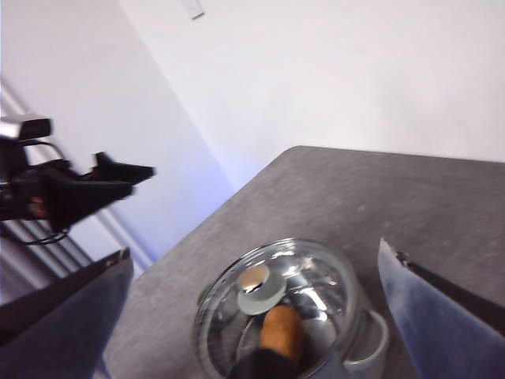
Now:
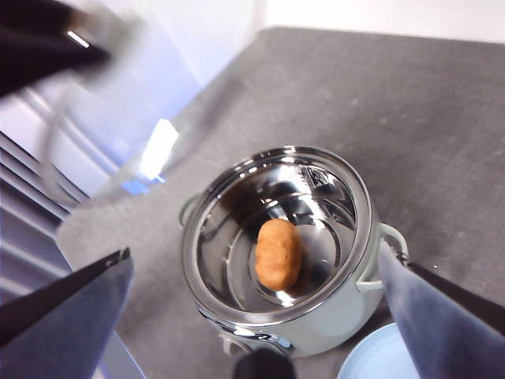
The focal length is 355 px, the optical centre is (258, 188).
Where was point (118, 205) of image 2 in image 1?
[150, 296]
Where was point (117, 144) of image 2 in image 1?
[157, 244]
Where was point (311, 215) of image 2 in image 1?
[314, 306]
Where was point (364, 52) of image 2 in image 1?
[371, 167]
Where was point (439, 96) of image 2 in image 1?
[434, 205]
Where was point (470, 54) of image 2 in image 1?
[462, 170]
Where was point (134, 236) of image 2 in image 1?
[160, 324]
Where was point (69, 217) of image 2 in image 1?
hidden
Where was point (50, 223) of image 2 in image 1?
hidden
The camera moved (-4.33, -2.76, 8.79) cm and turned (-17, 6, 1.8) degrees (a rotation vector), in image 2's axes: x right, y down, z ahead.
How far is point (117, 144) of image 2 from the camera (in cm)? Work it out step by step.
Match in image 1: (157, 244)
Lens distortion: small
Corrected for the turn = (157, 244) rotated by (17, -6, -1.8) degrees = (116, 142)
Disparity in y = 142 - 144 = -2 px, too small to triangulate
Depth by eye: about 155.6 cm
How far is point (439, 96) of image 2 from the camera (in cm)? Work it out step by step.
Match in image 1: (434, 205)
Lens distortion: small
Corrected for the turn = (434, 205) rotated by (17, -6, -1.8) degrees = (393, 94)
Disparity in x = 393 - 439 = -46 px
Pixels from centre = 393 - 258 = 135 px
Depth = (focal length * move right - pixels from centre * move ahead) / disparity = (355 * (-4.33) - 135 * 8.79) / (-46) = (-1537.15 - 1186.65) / (-46) = -2723.8 / (-46) = 59.2 cm
